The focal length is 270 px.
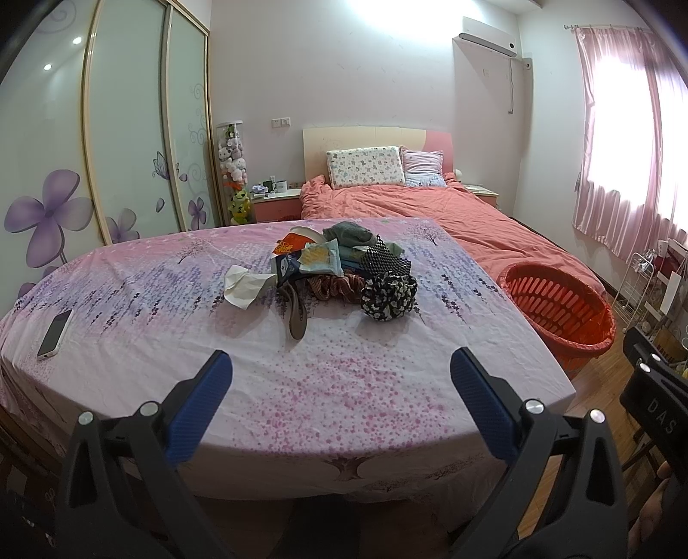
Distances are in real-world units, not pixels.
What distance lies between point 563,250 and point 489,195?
4.565ft

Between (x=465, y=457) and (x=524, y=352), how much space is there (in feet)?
0.498

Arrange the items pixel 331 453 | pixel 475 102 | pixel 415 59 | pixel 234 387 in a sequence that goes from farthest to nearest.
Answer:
pixel 475 102, pixel 415 59, pixel 234 387, pixel 331 453

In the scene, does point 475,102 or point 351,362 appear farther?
point 475,102

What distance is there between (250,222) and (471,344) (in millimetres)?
2326

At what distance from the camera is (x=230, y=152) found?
6.485 ft

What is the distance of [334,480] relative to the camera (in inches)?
8.18

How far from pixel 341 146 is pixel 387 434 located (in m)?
2.394

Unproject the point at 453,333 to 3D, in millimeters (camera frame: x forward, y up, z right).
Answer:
(312, -67, 141)

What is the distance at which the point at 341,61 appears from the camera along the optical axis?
182.4 cm

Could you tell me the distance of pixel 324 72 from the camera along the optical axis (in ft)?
6.150

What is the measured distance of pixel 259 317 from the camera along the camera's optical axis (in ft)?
1.134

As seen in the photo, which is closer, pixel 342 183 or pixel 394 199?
pixel 394 199

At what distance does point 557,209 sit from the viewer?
2.075m

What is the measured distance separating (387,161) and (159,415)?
7.947ft

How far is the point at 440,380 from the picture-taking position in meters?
0.251

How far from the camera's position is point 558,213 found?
81.83 inches

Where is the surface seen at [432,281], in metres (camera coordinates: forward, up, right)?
(0.414, -0.002, 0.147)

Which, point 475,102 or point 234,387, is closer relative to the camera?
point 234,387

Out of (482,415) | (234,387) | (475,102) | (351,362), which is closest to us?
(482,415)

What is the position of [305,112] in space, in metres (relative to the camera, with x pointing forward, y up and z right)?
(2.060, 1.537, -0.343)

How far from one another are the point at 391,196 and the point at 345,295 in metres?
1.744

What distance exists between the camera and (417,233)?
1.955 ft
